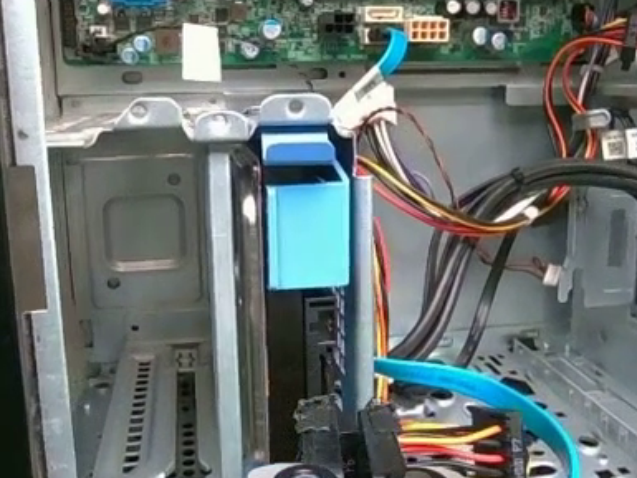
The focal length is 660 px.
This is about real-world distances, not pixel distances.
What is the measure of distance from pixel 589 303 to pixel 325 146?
20.3cm

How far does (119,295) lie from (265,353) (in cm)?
16.4

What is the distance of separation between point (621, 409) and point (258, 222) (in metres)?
0.216

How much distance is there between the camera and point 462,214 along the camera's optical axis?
0.277m

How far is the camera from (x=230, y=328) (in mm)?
173

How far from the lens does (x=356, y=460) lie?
0.472 feet

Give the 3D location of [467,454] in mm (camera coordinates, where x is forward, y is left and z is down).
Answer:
(189, -42, 60)

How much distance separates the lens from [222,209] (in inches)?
6.48

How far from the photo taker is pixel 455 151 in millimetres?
337

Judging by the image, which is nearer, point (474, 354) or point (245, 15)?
point (245, 15)

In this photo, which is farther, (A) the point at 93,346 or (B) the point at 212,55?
(A) the point at 93,346

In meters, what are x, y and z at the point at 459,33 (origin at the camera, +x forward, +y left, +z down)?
(0.308, -0.067, -0.098)

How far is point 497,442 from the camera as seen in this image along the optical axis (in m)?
0.194

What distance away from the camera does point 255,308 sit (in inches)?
6.91

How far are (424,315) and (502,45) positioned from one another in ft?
0.438

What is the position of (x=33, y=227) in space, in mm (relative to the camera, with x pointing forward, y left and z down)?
(142, 63, -3)

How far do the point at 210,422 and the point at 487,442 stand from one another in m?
0.108

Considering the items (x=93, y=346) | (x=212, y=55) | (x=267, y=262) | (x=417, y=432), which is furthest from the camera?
(x=93, y=346)

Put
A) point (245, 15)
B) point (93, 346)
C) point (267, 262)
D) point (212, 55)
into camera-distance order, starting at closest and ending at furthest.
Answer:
point (267, 262) < point (212, 55) < point (245, 15) < point (93, 346)

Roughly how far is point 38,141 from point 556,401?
0.258m

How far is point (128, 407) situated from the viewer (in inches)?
10.47

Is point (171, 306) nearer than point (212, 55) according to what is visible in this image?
No

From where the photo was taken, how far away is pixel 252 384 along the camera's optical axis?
0.181 m
